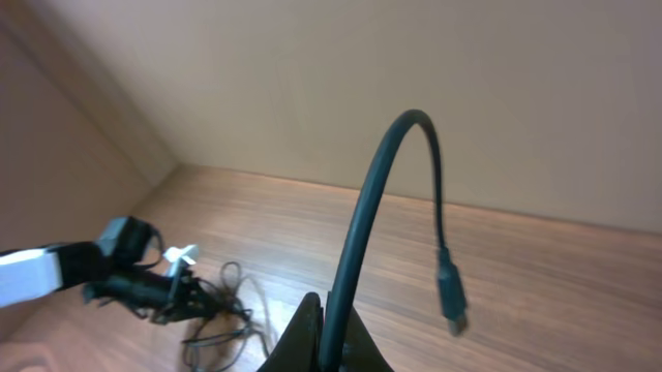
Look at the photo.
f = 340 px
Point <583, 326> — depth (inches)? 16.7 in, roughly.
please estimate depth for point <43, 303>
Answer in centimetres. Somewhere near 79.9 cm.
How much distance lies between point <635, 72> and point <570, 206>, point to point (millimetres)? Roughly 222 mm.
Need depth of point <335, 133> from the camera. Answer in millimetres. About 629 mm from the camera.
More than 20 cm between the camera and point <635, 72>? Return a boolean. True
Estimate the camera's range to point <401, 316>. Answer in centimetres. 50.7 cm.
